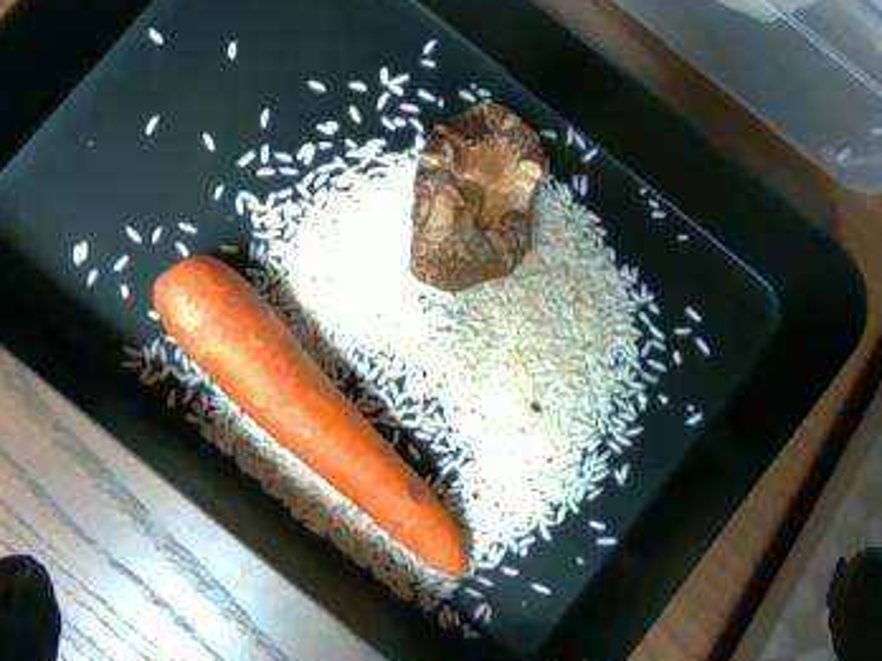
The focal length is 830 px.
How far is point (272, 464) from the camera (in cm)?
27.9
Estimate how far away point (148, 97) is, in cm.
28.8
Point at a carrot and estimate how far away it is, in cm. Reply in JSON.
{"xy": [224, 325], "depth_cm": 25.3}
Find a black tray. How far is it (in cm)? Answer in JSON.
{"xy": [21, 165], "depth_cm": 28.4}
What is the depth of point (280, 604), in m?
0.279
